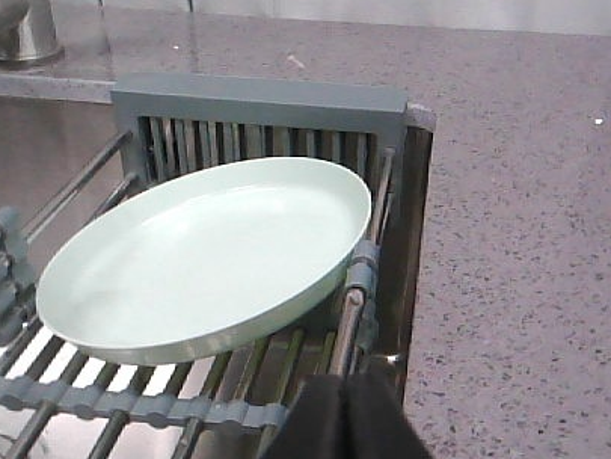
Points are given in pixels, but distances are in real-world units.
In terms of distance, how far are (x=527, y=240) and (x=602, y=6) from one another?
0.345 meters

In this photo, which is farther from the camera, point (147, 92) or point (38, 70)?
point (38, 70)

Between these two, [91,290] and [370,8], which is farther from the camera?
[370,8]

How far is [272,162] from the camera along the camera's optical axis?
46.8cm

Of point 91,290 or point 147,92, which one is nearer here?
point 91,290

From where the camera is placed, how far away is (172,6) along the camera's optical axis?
658mm

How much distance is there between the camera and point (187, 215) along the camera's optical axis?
0.462m

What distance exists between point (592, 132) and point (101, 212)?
0.972ft

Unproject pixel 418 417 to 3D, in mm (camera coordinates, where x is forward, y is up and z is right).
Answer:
(232, -59, 35)

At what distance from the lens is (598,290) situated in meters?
0.284

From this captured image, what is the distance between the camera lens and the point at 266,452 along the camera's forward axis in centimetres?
9.1

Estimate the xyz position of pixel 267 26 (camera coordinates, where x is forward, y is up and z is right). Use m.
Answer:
(0.622, 0.167, -0.031)

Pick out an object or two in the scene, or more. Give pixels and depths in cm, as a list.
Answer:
- plate [208,258]: 41.5 cm

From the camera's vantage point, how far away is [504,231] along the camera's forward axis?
327 millimetres

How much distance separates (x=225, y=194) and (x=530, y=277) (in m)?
0.230

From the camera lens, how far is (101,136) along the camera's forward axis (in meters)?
0.527

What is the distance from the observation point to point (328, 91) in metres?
0.487
